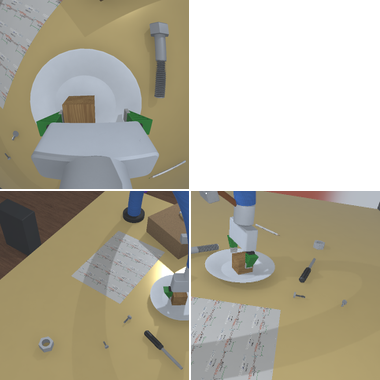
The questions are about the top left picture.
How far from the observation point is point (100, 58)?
16.2cm

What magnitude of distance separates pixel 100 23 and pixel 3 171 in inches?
22.51

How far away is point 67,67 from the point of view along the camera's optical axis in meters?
0.172

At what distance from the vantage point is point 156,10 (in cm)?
15.3

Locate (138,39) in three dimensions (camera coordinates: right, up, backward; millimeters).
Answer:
(74, 93, -170)

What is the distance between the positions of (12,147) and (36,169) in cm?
9.4

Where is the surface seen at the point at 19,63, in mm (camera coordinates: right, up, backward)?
(-141, 58, -180)

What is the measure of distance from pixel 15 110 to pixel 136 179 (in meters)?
0.372

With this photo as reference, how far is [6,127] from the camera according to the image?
0.217 meters

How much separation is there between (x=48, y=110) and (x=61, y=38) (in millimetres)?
126

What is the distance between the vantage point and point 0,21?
153 millimetres

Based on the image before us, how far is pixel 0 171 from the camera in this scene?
0.914ft

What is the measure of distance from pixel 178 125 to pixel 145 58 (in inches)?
7.00

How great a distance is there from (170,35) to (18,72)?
298 mm

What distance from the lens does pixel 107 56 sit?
159 millimetres

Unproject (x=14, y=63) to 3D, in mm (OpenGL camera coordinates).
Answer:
(-153, 59, -179)

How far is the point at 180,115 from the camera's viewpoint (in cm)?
20.8

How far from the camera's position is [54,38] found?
170 millimetres
